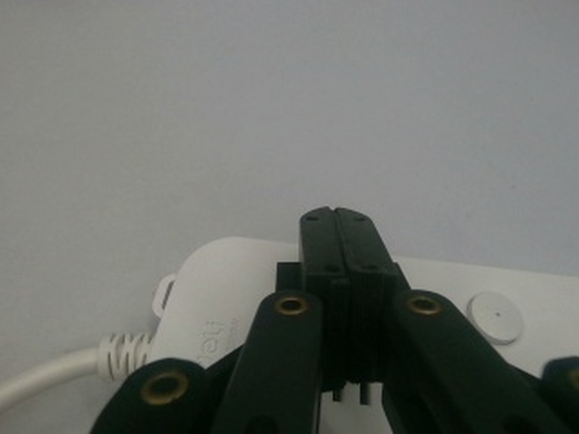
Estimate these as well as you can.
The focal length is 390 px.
how far away is the point at (11,178) from the camera in this shot
(in centimetres) No need to be exact.
Looking through the camera, the point at (11,178) is about 17 cm away.

Judging by depth only, is the point at (201,190) nearer to the viewer than the point at (274,268)? Reply YES or NO.
NO

Which one is deeper in the image, the point at (301,22) or the point at (56,118)?
Of the two, the point at (56,118) and the point at (301,22), the farther is the point at (301,22).

For this image, determine the depth of the point at (362,170). (in centimetres) No need to be exact.
From where the picture was taken, the point at (362,170) is about 19 cm away.

Quick one: depth of the point at (532,140) in centimetres? No need to be exact.
The image puts the point at (532,140) at a depth of 21 cm.

